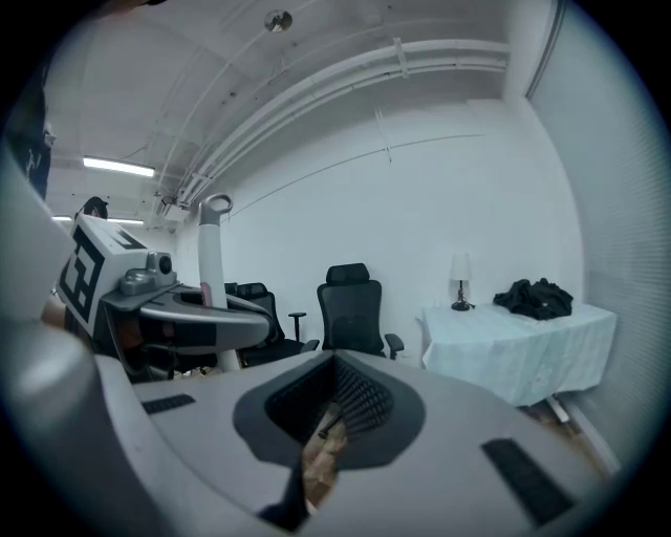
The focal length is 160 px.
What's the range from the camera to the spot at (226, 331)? around 10.2 cm
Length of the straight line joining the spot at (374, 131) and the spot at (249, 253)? around 202.9 cm
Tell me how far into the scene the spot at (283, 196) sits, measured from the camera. around 165.9 cm
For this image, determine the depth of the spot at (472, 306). around 86.8 cm
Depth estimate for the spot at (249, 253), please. around 195.7 cm
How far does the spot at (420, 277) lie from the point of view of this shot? around 111.3 cm
